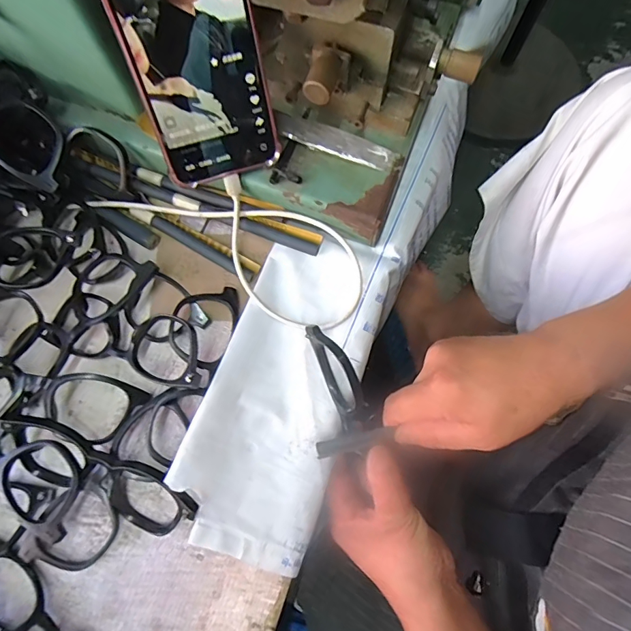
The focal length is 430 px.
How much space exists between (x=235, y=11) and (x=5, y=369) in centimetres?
25.7

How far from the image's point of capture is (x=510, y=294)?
0.455 meters

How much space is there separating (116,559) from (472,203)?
1162 millimetres

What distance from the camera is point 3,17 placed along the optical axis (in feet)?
0.873

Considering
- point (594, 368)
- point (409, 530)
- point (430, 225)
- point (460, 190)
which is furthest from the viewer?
point (460, 190)

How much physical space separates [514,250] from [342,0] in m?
0.299

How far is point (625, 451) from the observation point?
0.225 m

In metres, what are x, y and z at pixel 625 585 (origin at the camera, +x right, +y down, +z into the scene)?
(0.125, 0.108, 0.174)

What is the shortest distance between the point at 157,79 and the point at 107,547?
0.987ft

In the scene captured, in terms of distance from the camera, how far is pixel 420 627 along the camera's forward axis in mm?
266

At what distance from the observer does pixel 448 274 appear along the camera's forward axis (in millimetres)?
1131

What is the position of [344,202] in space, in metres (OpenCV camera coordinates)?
(0.021, -0.081, 0.311)

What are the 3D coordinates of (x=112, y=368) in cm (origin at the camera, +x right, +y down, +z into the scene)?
(-15.2, 3.9, 32.3)

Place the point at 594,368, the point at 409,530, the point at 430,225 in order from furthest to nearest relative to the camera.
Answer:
the point at 430,225 > the point at 409,530 > the point at 594,368

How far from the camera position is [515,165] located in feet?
1.299

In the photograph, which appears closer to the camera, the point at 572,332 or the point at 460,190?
the point at 572,332

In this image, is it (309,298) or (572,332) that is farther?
(309,298)

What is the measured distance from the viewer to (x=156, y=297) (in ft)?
1.111

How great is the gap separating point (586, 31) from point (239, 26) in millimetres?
1564

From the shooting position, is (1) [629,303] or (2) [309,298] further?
(2) [309,298]

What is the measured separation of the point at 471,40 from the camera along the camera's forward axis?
42.5 centimetres

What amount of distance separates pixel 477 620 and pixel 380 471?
0.115 metres

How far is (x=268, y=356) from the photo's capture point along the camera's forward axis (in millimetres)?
316
